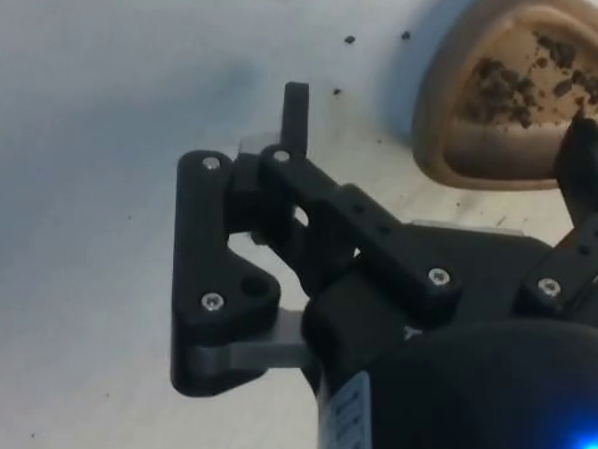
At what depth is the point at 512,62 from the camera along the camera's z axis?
0.257 metres

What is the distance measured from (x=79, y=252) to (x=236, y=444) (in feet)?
0.492

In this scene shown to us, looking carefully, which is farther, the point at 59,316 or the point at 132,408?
the point at 132,408

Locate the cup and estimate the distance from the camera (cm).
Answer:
[542, 84], 26.4 cm

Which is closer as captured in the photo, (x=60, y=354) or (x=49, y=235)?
(x=49, y=235)

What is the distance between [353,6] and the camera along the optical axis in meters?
0.250

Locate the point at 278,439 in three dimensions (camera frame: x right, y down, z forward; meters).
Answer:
(-0.011, 0.114, 0.404)

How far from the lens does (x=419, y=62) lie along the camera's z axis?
0.265 meters

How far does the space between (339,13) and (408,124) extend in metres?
0.052

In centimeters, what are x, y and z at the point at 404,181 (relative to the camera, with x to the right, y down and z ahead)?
(4.2, -1.7, 29.8)

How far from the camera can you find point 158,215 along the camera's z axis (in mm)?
302

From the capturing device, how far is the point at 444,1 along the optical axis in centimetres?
25.0

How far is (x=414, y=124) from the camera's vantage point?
0.881 ft

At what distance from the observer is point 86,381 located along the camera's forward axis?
1.191 feet

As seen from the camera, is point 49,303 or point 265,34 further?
point 49,303

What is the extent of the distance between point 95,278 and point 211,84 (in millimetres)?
106

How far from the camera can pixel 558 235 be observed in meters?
0.321

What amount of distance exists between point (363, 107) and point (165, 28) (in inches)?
2.93
